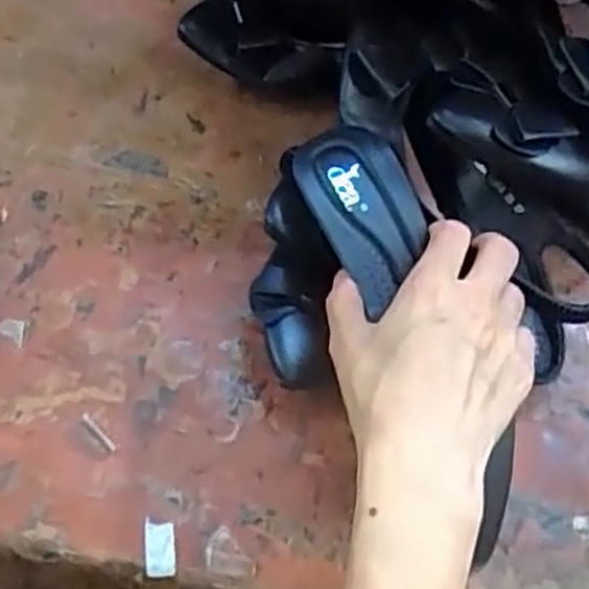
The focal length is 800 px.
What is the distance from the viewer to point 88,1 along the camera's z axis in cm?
64.6

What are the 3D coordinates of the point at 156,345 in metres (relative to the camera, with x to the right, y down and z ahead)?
(-0.084, 0.030, 0.490)

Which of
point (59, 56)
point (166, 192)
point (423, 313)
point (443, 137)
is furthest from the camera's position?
point (59, 56)

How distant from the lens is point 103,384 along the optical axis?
0.48m

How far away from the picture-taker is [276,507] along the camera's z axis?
448mm

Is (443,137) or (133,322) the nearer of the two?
(443,137)

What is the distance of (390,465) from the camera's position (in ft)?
1.12

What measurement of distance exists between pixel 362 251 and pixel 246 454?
0.13 m

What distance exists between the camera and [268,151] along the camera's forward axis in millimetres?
558

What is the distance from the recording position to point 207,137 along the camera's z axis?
572 mm

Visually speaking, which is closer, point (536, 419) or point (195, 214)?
point (536, 419)

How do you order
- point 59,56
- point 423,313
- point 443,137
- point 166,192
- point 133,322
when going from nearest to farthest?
1. point 423,313
2. point 443,137
3. point 133,322
4. point 166,192
5. point 59,56

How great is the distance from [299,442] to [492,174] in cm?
19.6

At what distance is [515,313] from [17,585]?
0.30 meters

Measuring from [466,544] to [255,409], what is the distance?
163mm

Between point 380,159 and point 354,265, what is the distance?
0.228ft

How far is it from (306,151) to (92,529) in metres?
0.23

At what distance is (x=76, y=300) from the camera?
1.662ft

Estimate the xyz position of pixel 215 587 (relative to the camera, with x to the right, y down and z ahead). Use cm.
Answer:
(-4.1, 14.8, 43.1)

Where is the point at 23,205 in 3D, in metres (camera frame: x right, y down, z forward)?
(-0.186, -0.062, 0.538)

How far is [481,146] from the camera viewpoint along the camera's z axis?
0.44m

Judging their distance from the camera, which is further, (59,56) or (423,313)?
(59,56)

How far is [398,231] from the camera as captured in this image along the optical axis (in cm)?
43.6
